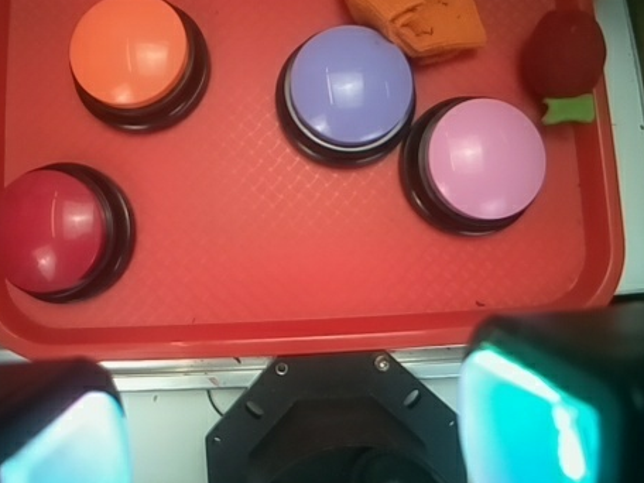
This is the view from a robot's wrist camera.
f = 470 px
Find an orange button. Give the pixel, then the depth in millimeters.
[130, 50], 263 mm

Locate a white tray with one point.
I don't see a white tray.

